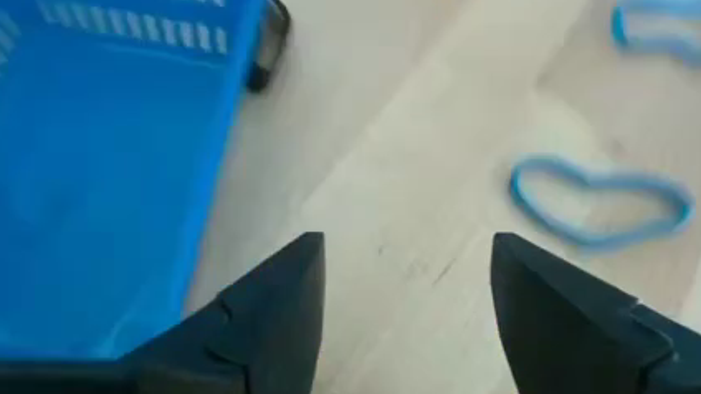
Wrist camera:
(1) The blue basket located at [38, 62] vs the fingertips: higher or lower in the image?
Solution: higher
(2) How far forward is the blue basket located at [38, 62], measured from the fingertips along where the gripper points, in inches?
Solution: 4.8
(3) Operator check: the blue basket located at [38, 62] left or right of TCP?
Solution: left
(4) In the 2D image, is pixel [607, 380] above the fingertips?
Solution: no
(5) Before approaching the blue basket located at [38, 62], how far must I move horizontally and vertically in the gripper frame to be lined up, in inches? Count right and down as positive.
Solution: -5.5, -0.8
